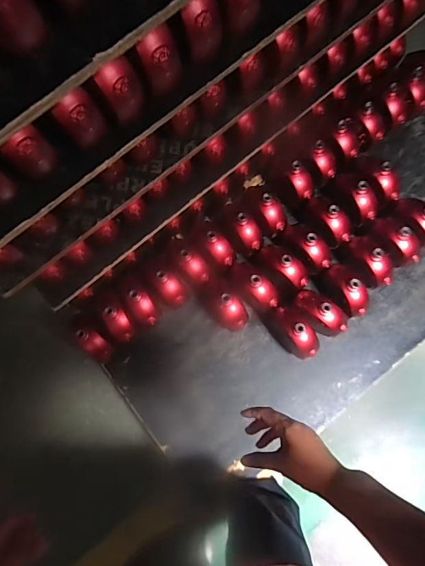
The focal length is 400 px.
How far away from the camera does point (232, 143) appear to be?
0.904 meters

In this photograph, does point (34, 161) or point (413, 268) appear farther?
point (413, 268)

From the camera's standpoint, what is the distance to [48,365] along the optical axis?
3.936ft

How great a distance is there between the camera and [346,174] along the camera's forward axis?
103.8 cm

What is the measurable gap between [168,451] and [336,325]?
0.530 m

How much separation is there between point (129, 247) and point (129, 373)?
0.349 metres

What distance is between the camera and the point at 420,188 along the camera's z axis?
1115mm

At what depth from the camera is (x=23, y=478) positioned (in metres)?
1.127

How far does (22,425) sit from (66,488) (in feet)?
0.717

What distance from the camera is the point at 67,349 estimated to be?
120.5 cm

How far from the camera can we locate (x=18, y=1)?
0.360 m

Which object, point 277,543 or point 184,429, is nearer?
point 277,543

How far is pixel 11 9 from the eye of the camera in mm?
349

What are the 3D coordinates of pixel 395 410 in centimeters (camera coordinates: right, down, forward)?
(51.3, 35.7, 112.9)

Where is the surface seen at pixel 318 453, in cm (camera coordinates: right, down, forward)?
(12.3, 19.7, 46.6)

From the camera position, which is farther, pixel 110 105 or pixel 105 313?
pixel 105 313

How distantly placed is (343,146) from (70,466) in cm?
115.3

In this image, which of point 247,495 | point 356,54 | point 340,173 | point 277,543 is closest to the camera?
point 277,543

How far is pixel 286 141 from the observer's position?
1057 mm

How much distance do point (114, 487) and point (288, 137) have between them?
1071mm

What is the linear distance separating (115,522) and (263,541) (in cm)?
56.8

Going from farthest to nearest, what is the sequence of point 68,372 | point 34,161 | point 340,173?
point 68,372
point 340,173
point 34,161

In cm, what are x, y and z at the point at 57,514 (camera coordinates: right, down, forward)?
(-43.1, 64.4, 111.6)
